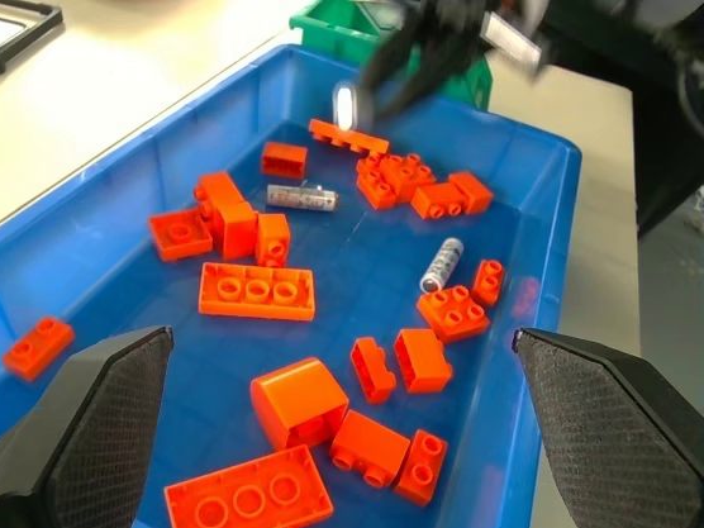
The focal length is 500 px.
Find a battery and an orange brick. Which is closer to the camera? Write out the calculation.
Battery: pixel (314, 199), depth ≈ 31.6 cm
Orange brick: pixel (300, 402), depth ≈ 20.2 cm
Compare the depths: 20.2 < 31.6
Closer: orange brick
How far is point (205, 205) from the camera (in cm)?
27.8
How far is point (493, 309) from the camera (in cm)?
28.6
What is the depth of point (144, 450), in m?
0.09
